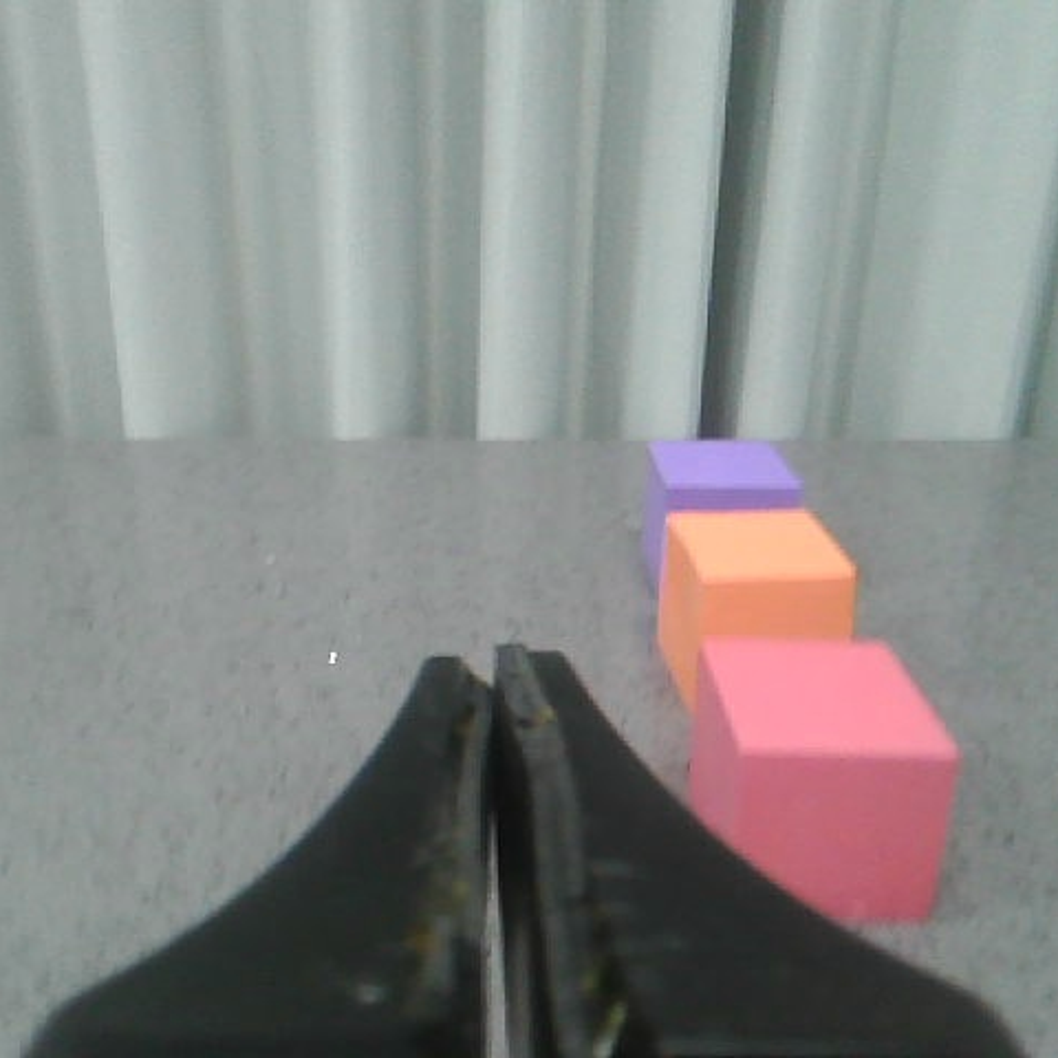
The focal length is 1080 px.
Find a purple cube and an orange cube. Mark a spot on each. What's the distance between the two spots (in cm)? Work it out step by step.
Purple cube: at (695, 474), depth: about 49.0 cm
Orange cube: at (743, 571), depth: about 39.7 cm
Offset in the image plane: about 3.6 cm
Depth offset = 49.0 - 39.7 = 9.3 cm
Distance = sqrt(offset in the image plane^2 + depth offset^2) = sqrt(3.6^2 + 9.3^2) = 10.0 cm
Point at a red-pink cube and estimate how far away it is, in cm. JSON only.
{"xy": [823, 772], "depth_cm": 29.8}
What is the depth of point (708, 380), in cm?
74.0
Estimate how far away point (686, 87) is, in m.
0.642
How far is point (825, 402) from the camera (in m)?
0.749
